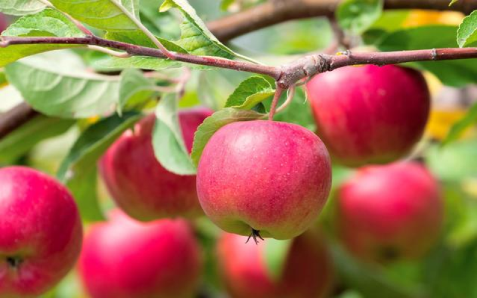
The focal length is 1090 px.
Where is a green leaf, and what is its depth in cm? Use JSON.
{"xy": [63, 86], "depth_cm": 66.6}
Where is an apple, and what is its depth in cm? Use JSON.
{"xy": [263, 179], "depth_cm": 49.8}
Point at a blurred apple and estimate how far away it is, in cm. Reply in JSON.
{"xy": [369, 111], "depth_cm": 66.5}
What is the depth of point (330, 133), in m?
0.683
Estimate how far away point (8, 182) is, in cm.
58.3
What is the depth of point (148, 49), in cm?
51.2
